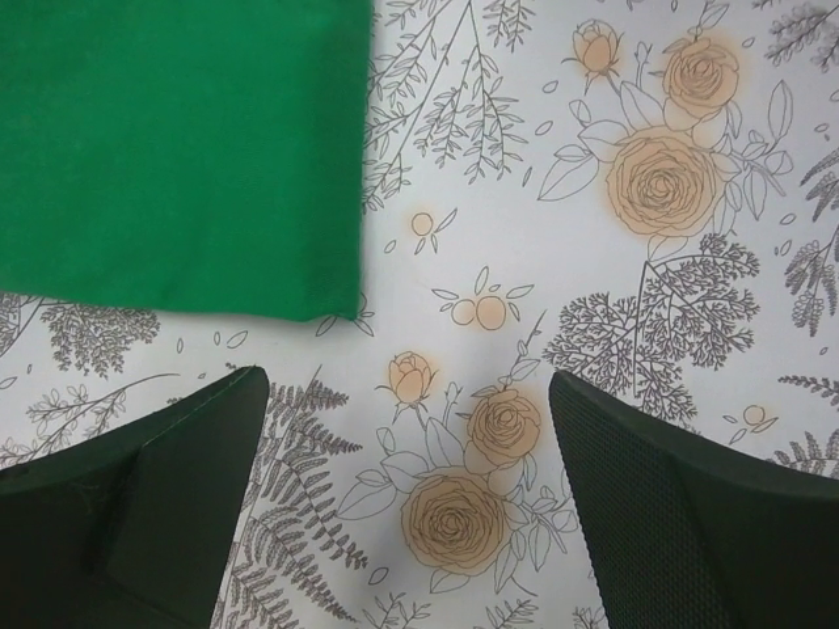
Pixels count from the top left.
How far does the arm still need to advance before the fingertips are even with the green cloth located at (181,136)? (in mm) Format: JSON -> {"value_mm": 82}
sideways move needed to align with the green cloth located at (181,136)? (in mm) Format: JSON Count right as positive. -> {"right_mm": -79}
